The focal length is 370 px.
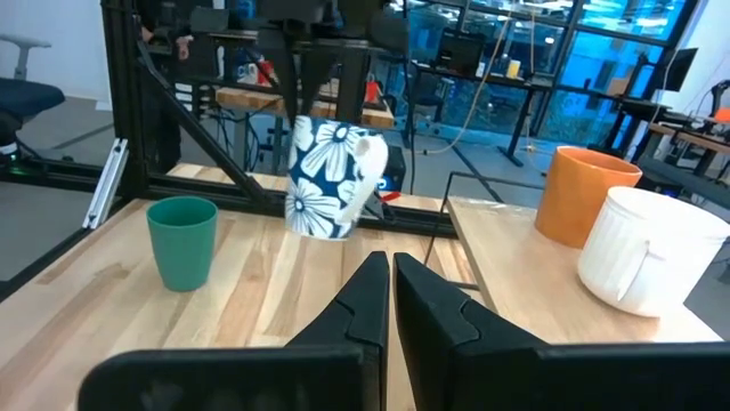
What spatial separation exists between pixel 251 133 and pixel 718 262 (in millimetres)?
3433

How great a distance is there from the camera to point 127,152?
0.608m

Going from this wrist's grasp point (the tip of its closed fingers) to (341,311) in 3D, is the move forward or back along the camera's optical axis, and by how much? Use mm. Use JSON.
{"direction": "back", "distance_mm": 40}

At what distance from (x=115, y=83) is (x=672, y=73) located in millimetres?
4369

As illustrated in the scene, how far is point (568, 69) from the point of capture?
4.493 m

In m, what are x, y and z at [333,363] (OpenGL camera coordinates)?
(-0.003, -0.015, -0.034)

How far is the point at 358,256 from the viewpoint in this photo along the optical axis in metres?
0.599

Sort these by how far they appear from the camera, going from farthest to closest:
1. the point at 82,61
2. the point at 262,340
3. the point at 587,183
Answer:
1. the point at 82,61
2. the point at 262,340
3. the point at 587,183

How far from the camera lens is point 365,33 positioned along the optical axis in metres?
0.314

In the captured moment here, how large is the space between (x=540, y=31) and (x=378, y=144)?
16.456ft

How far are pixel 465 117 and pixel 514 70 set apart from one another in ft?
2.516

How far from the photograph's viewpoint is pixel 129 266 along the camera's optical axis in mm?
488

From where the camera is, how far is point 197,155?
815 millimetres

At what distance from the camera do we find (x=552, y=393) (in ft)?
0.122

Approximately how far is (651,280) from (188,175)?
0.770 m

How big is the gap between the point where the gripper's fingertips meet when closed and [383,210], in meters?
0.613

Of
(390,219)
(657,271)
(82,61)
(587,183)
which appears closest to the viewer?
(657,271)

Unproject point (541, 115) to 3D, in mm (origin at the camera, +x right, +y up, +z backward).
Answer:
(2183, 1068, -4538)

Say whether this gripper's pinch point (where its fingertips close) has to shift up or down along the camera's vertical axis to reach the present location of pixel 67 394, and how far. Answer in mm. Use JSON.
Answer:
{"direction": "down", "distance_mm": 150}

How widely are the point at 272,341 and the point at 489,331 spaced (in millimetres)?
396

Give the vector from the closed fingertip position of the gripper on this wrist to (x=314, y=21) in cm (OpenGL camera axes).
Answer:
(-4.9, 16.1, -18.2)

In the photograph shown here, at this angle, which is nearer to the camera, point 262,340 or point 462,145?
point 262,340

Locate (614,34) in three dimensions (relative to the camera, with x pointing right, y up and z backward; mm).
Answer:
(2909, 1948, -4260)

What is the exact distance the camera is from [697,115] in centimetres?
318.4

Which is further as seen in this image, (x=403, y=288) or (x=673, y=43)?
(x=673, y=43)

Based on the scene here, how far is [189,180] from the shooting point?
70.3 cm

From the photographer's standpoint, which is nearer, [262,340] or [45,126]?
[262,340]
